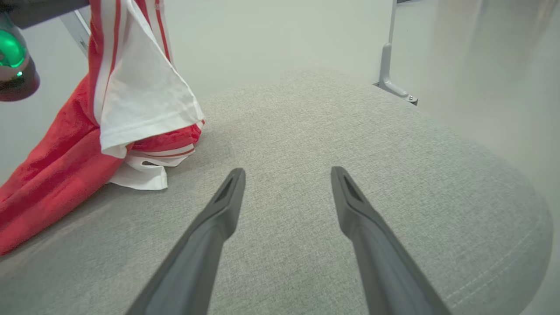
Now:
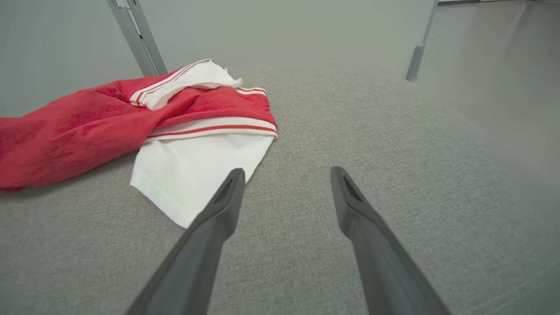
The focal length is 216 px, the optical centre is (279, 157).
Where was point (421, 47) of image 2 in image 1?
[389, 46]
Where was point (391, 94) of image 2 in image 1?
[355, 102]
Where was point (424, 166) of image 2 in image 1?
[389, 167]
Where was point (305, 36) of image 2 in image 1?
[275, 54]
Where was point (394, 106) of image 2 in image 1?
[358, 114]
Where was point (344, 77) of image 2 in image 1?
[311, 92]
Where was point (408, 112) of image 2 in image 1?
[372, 117]
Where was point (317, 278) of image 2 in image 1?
[297, 291]
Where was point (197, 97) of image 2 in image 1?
moved
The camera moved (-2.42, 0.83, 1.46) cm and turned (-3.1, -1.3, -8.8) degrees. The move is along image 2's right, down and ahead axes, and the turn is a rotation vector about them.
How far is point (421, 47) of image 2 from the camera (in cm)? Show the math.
Match in image 1: (389, 46)
Lens distortion: small
With the camera's turn undone = (389, 46) rotated by (3.1, 1.3, 8.8) degrees = (416, 49)
Shift in x = 416 - 421 = -5 px, too small to triangulate
Depth by eye ≈ 85.0 cm
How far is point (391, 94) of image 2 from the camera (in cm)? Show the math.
Match in image 1: (355, 102)
Lens distortion: small
With the camera's turn undone = (355, 102) rotated by (3.1, 1.3, 8.8) degrees = (370, 102)
Shift in x = 370 - 391 = -21 px
Pixels from centre = 370 - 279 = 91 px
Depth = (focal length × move right - pixels from centre × move ahead) / shift = (216 × (-2.42) - 91 × 1.46) / (-21) = (-522.72 - 132.86) / (-21) = -655.58 / (-21) = 31.2 cm
